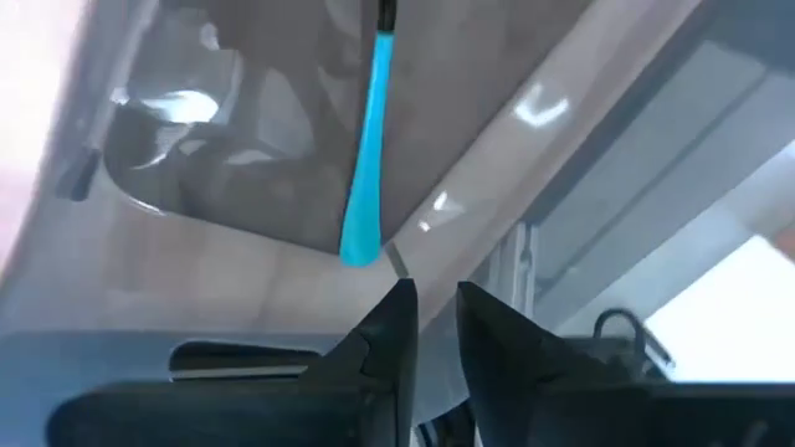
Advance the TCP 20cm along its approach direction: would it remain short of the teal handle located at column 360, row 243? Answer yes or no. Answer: No
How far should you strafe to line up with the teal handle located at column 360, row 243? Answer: Left: 2.9cm
